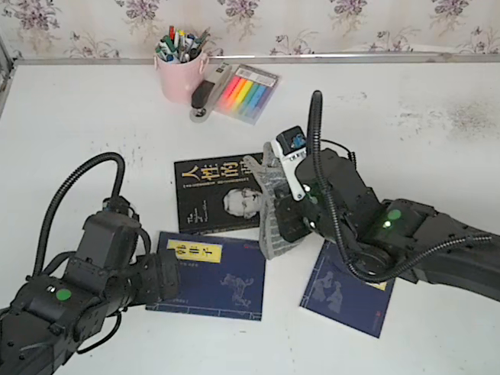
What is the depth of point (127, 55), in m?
1.263
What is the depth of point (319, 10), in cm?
120.2
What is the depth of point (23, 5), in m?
1.168
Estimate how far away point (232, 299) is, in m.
0.882
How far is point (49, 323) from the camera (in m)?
0.555
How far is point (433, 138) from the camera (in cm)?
111.2
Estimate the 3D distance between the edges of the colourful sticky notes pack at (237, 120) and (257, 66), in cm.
13.8
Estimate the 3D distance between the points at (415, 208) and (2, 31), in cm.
97.4
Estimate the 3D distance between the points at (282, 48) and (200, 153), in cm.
34.0
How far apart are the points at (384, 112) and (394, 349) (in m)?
0.473
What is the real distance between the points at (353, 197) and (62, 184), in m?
0.329
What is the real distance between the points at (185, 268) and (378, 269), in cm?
41.0
